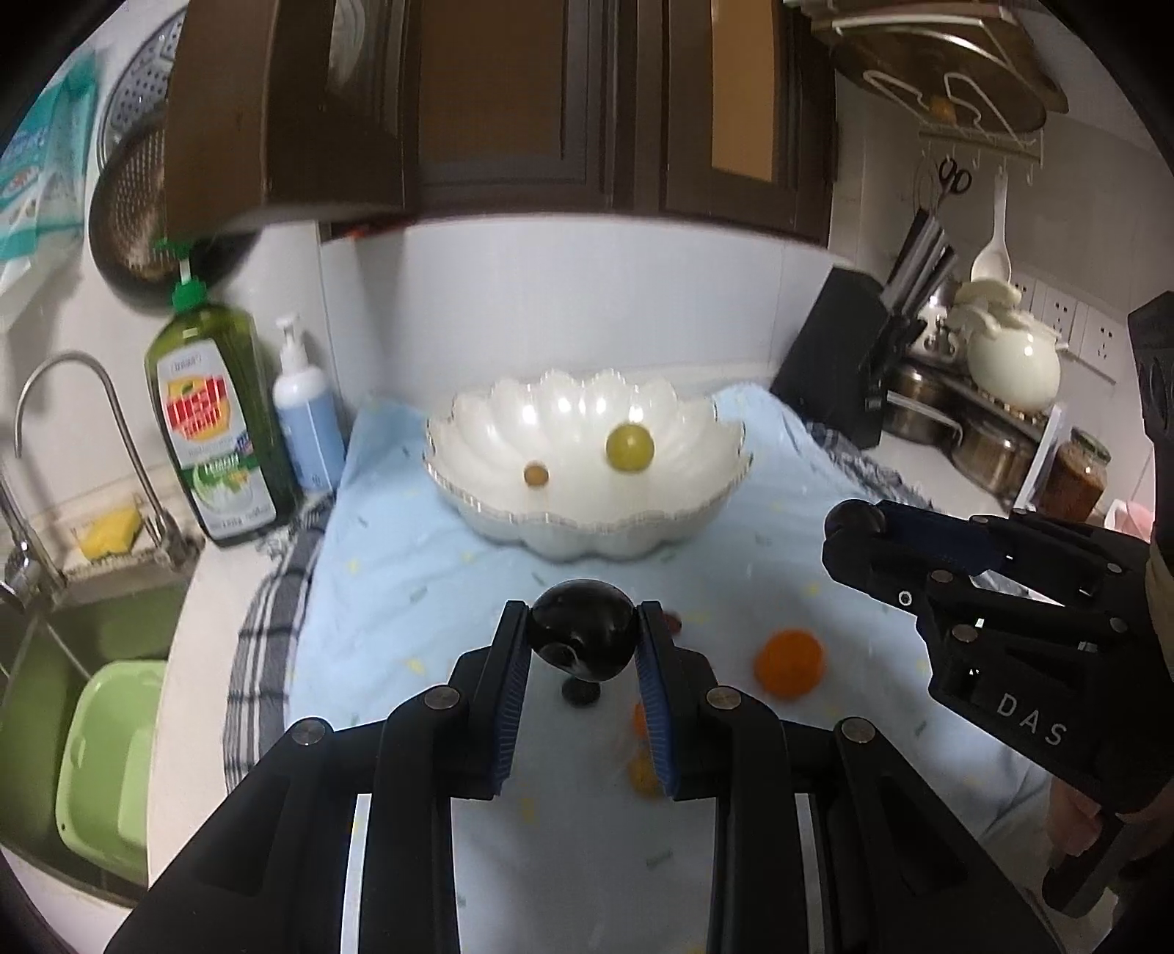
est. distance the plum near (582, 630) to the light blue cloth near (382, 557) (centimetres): 28.6
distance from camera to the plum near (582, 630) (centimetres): 11.0
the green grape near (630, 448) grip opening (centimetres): 4.8
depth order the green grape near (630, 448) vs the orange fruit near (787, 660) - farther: green grape
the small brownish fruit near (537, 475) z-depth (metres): 0.415
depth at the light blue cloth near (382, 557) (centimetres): 34.4
